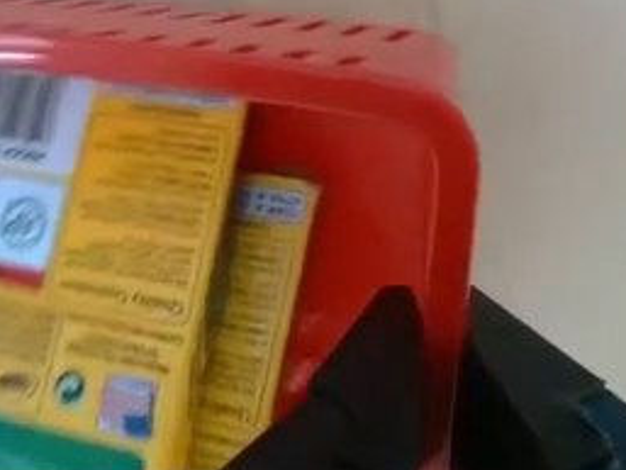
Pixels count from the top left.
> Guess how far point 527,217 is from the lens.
18.3 cm
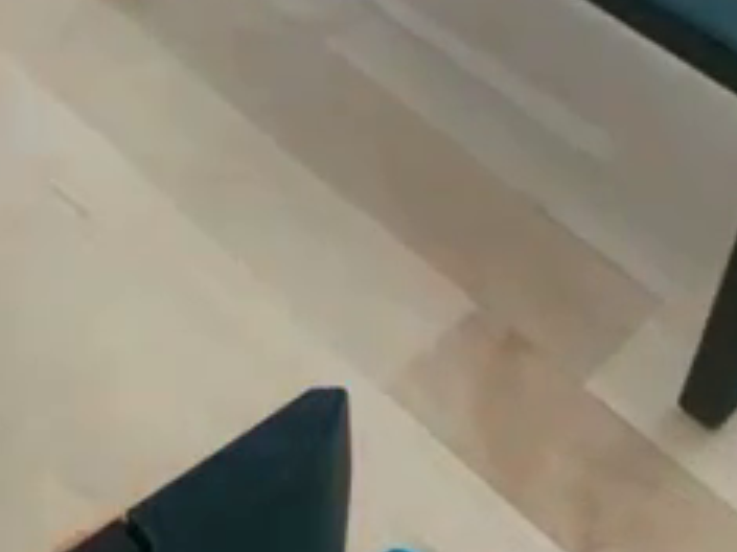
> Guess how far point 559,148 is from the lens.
40.0 cm
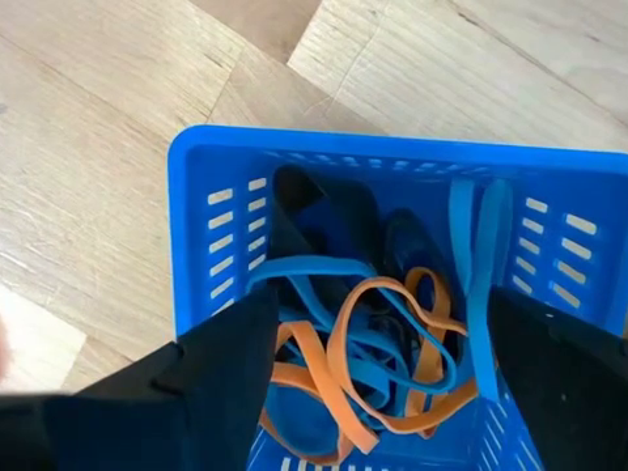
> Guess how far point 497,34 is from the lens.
13.6 cm
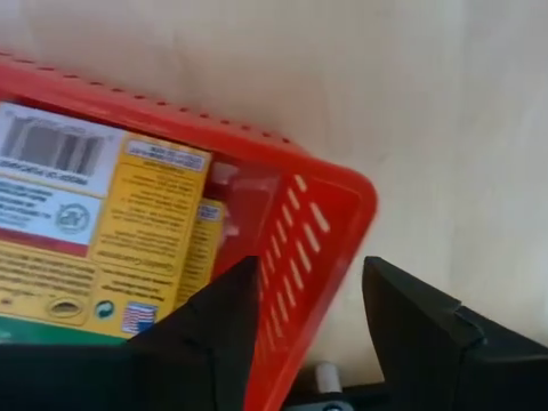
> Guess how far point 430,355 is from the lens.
6.7 cm
